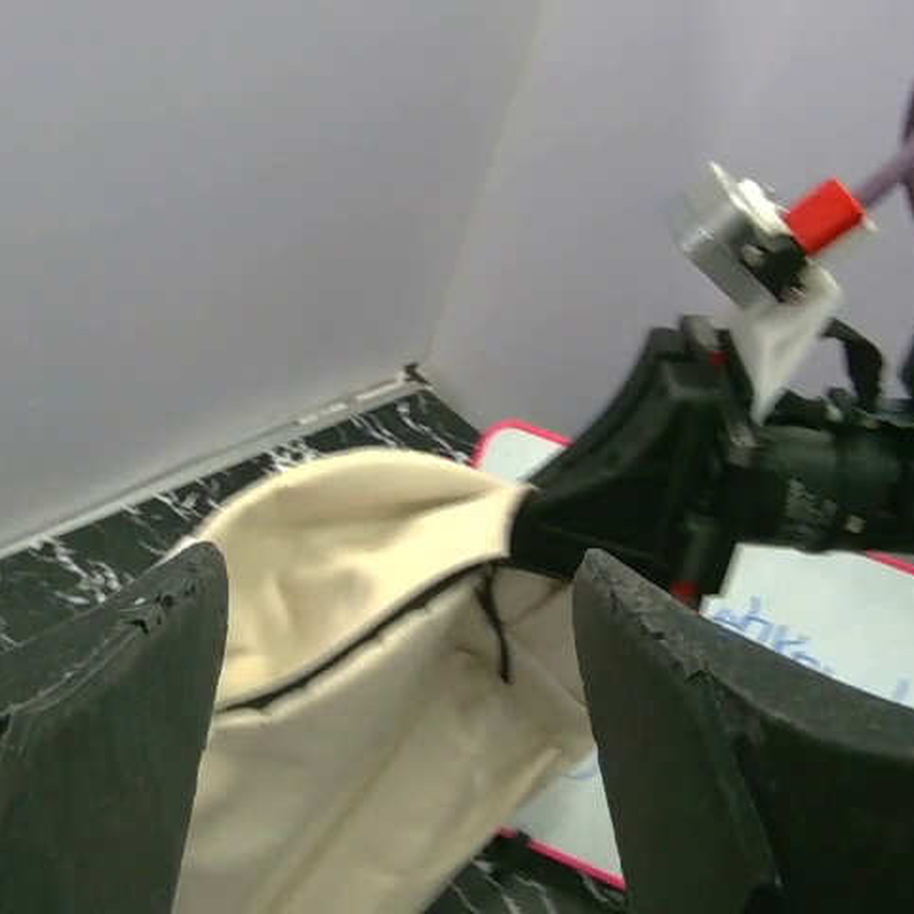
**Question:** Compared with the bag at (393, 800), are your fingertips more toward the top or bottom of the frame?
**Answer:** Top

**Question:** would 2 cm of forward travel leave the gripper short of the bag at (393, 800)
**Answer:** Yep

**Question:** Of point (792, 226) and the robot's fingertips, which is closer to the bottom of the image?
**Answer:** The robot's fingertips

